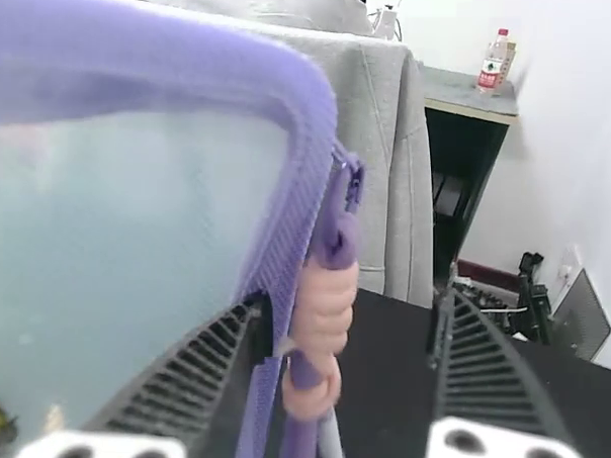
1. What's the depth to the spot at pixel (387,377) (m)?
0.414
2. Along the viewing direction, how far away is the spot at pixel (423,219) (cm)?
69.6
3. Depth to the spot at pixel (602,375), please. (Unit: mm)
455
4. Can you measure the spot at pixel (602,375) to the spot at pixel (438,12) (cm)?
166.9
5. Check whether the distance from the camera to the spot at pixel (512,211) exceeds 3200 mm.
No
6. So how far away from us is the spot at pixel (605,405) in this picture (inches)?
16.6
